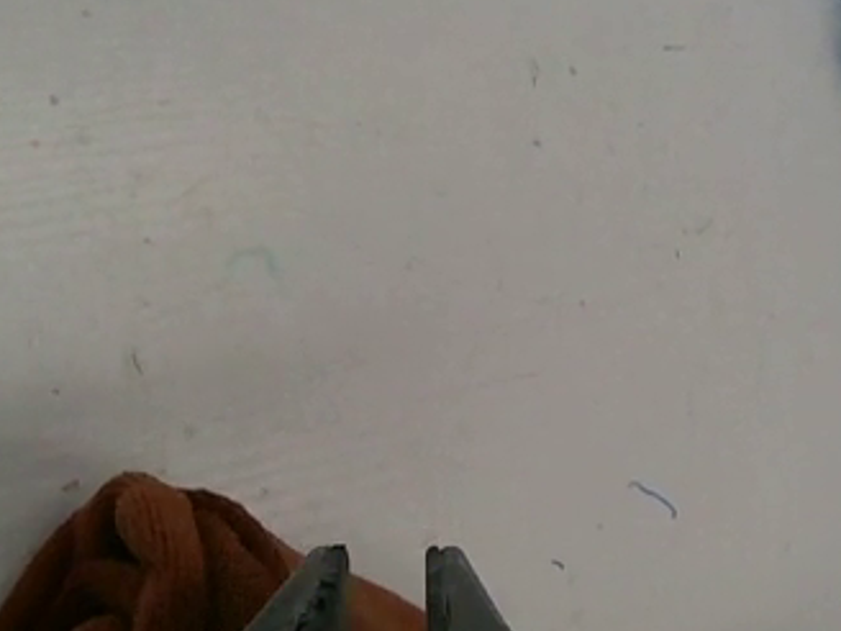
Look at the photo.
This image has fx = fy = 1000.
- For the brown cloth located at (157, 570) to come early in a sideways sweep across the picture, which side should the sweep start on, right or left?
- left
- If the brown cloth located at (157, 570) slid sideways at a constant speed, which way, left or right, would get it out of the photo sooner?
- left
